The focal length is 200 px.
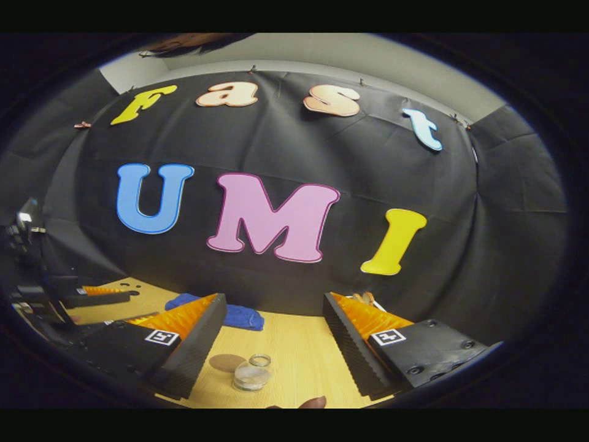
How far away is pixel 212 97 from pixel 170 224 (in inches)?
24.32

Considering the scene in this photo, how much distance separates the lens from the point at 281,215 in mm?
703

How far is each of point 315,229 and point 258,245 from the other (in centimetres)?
21.6

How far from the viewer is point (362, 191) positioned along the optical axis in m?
0.72

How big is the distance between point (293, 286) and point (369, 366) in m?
0.73

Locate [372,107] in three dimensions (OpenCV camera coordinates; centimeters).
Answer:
(33.9, -54.5, 67.7)

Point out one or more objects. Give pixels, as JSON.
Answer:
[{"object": "bottle", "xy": [251, 373]}]

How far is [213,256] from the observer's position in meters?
0.71

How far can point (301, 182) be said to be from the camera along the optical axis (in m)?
0.69

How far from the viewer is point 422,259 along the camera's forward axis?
31.17 inches

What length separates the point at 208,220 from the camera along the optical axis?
0.69 metres

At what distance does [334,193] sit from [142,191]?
75.2 cm

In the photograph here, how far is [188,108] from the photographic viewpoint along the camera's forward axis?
2.052 feet

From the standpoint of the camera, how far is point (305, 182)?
69.3 cm

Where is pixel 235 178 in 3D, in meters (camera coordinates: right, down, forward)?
(-0.200, -0.170, 0.668)
